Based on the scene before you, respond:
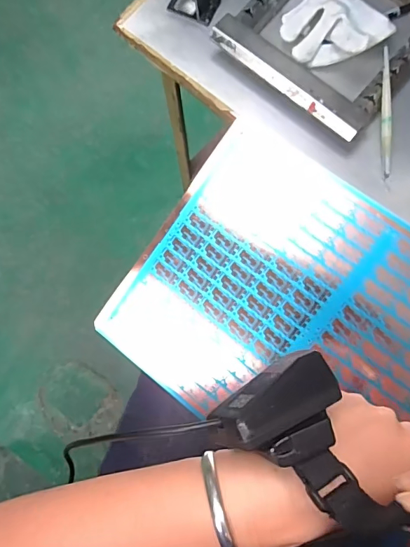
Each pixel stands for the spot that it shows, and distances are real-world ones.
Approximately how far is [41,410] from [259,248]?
75.1cm

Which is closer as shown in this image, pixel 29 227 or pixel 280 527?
pixel 280 527

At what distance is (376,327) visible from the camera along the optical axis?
0.369 meters

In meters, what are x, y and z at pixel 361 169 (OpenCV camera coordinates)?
(0.171, -0.113, 0.482)

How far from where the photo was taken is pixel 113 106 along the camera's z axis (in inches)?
41.71

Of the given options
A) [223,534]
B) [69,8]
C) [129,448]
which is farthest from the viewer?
[69,8]

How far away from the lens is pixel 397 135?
482mm

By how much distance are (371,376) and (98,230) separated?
29.41 inches

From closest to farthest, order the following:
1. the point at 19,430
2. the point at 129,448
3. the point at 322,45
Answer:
1. the point at 129,448
2. the point at 322,45
3. the point at 19,430

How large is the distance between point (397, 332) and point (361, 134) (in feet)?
0.777

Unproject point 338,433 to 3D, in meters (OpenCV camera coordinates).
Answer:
(0.076, 0.092, 0.247)

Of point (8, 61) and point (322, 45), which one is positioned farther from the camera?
point (8, 61)

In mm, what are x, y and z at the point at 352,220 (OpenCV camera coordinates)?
(128, -45, 380)

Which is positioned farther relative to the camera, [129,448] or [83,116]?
[83,116]

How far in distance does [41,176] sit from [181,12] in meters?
0.645

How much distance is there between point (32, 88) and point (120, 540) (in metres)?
1.118

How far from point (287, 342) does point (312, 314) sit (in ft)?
0.110

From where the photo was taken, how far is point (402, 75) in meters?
0.486

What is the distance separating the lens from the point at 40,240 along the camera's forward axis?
995 millimetres

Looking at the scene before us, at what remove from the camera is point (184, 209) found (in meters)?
0.409

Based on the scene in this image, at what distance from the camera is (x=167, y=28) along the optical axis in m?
0.522

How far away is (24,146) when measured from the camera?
107.1 cm

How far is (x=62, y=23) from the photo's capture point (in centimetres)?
107.1
